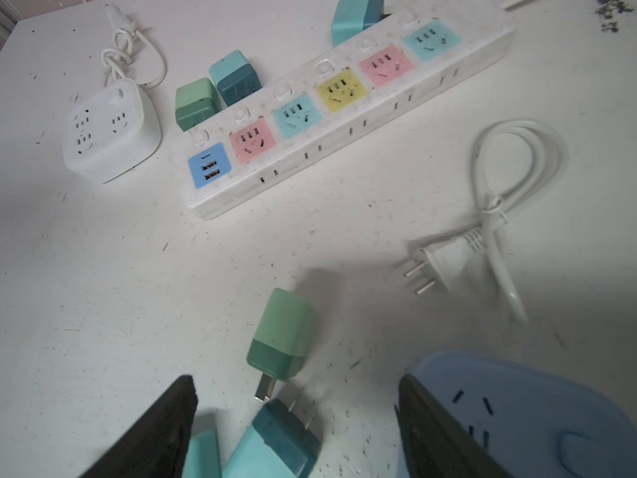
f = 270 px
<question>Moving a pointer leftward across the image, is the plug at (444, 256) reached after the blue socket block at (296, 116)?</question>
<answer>No</answer>
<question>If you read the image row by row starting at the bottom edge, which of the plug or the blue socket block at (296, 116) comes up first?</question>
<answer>The plug</answer>
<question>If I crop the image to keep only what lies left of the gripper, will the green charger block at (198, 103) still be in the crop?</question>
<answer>Yes</answer>
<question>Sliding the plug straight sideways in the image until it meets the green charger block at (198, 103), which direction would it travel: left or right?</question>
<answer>Left</answer>
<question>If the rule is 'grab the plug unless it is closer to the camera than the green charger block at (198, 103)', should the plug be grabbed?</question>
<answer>No</answer>
